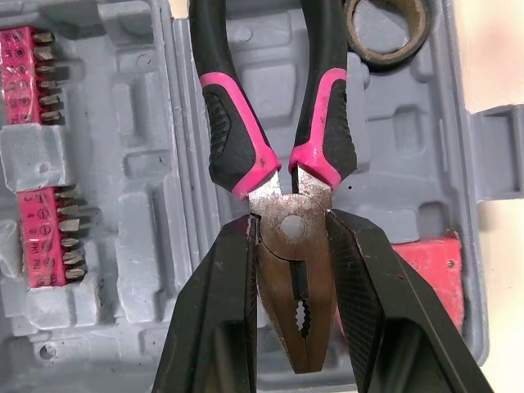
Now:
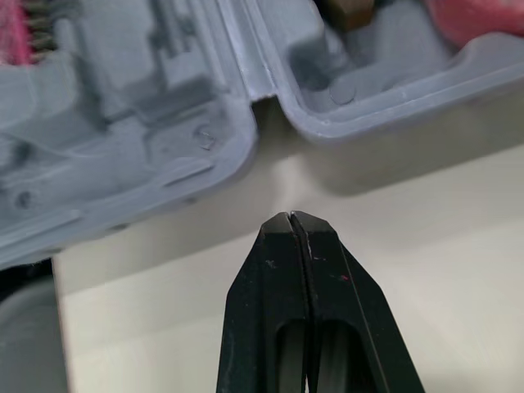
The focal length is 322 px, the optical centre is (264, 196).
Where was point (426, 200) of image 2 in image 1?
out of view
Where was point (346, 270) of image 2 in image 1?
on the gripper
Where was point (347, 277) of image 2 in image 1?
on the gripper
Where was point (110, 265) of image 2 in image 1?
out of view
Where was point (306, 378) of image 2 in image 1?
on the gripper
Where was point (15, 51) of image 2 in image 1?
[57, 268]
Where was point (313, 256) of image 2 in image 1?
on the gripper
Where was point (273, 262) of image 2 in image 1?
on the gripper
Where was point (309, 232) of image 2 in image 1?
on the gripper
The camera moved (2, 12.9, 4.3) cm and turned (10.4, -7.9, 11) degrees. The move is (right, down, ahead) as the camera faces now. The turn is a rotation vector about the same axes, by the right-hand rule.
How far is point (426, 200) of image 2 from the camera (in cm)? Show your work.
Same point in image 1: out of view, so can't triangulate
Estimated depth ~ 9.4 cm
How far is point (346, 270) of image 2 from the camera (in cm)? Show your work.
Same point in image 1: it moves with the camera, so can't triangulate
Estimated depth ~ 6.6 cm
